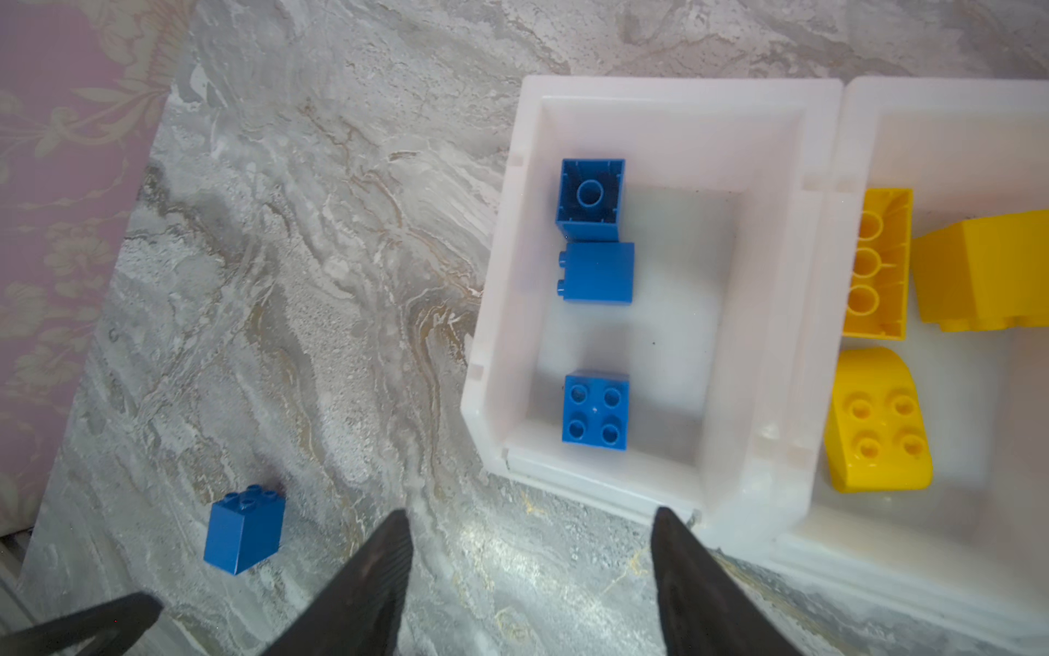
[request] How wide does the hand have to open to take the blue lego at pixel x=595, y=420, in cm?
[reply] 3.1 cm.
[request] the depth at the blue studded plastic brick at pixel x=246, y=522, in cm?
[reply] 25.3 cm.
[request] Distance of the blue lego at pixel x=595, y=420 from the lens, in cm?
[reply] 18.2 cm.
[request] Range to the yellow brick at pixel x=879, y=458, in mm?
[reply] 164 mm.
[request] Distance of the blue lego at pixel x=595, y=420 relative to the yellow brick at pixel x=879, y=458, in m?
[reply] 0.125 m.
